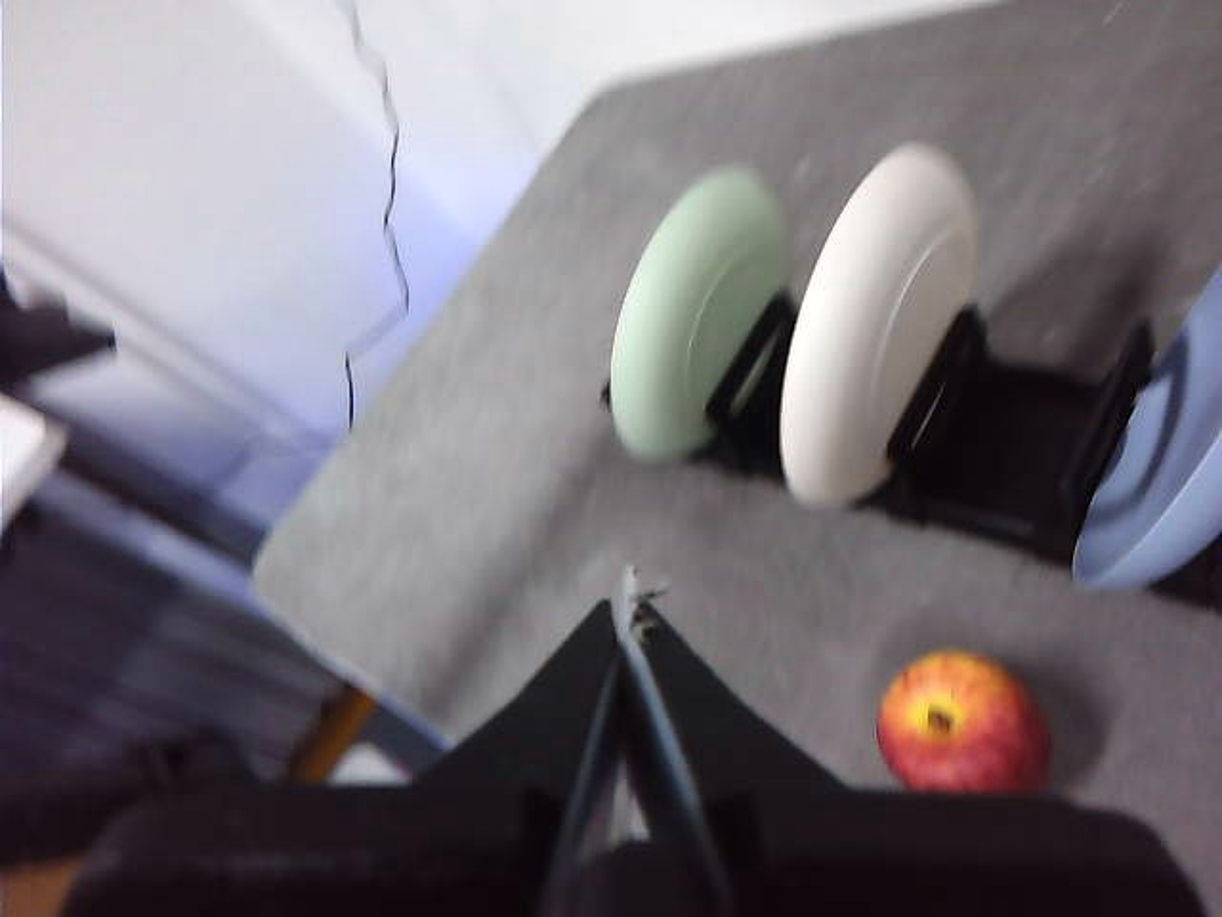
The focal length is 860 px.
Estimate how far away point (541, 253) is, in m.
0.963
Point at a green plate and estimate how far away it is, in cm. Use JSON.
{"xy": [697, 308], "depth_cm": 51.2}
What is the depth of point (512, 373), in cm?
85.9
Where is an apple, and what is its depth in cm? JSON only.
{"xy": [959, 723], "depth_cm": 38.1}
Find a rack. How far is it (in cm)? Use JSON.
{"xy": [1012, 430], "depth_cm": 51.2}
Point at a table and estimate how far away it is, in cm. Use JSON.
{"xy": [499, 554], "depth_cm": 71.6}
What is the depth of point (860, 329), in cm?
41.2
